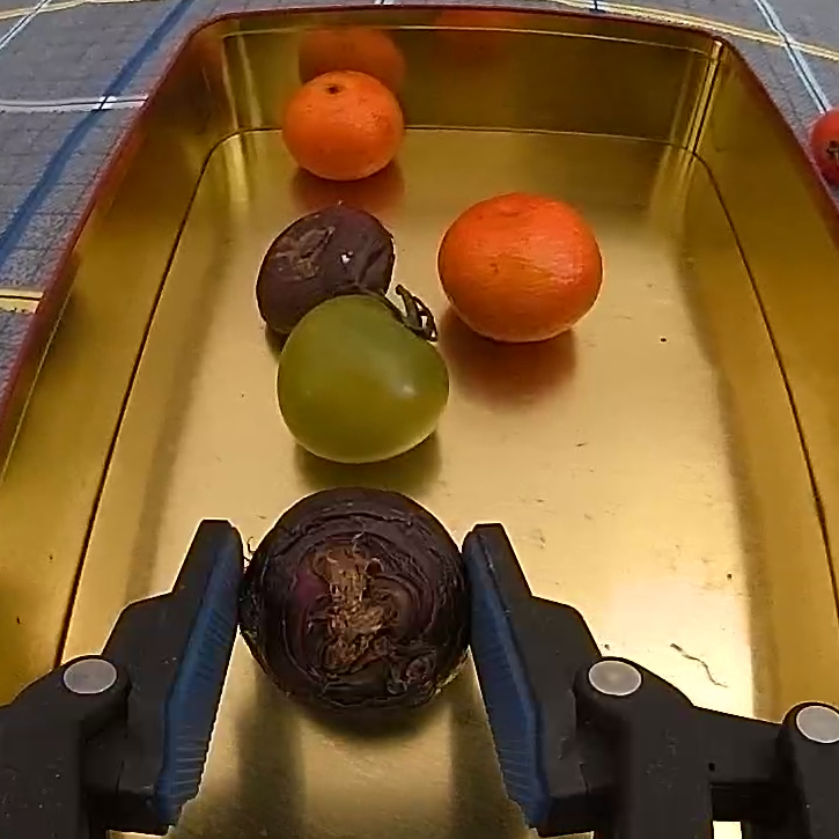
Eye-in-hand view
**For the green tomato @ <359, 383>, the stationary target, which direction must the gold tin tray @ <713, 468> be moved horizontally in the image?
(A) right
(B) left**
(B) left

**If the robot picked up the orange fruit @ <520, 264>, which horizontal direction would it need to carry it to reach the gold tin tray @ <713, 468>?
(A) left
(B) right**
(B) right

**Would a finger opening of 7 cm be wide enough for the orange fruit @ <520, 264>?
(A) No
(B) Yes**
(B) Yes

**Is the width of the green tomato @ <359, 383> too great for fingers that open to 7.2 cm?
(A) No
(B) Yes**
(A) No

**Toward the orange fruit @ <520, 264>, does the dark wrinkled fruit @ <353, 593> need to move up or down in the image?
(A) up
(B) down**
(A) up

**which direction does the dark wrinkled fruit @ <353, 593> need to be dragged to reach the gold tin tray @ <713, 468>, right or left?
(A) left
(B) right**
(B) right

